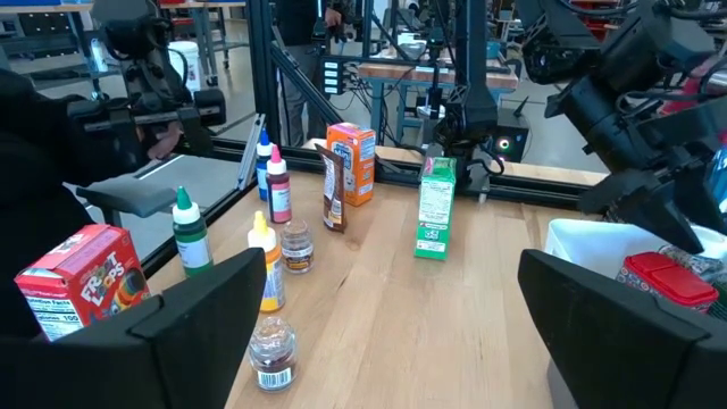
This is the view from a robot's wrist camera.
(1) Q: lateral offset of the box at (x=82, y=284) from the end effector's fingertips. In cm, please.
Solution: left: 22.7cm
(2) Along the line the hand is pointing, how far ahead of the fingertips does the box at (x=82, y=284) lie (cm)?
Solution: 14.6cm
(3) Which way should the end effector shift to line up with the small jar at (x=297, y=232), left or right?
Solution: left
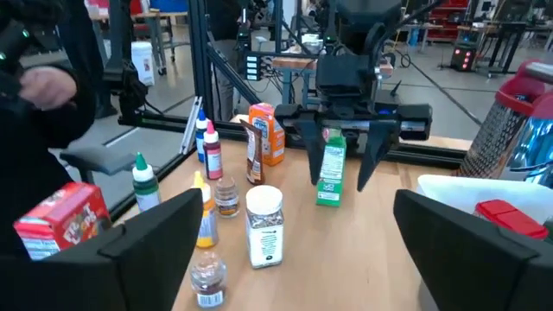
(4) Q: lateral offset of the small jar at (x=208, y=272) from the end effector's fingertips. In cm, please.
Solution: left: 8.3cm
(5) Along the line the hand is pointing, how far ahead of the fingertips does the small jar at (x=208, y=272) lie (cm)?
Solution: 14.3cm
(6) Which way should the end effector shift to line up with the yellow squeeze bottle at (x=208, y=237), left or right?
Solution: left
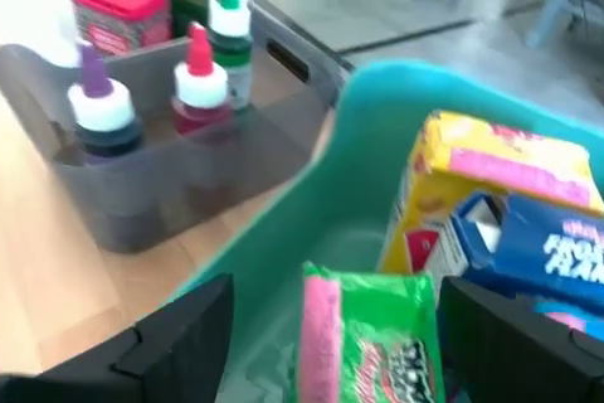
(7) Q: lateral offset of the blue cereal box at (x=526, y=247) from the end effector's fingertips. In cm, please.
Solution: right: 5.9cm
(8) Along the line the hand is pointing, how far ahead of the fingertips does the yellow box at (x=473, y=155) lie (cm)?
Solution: 6.8cm
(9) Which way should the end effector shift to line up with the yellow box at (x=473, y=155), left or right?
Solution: right
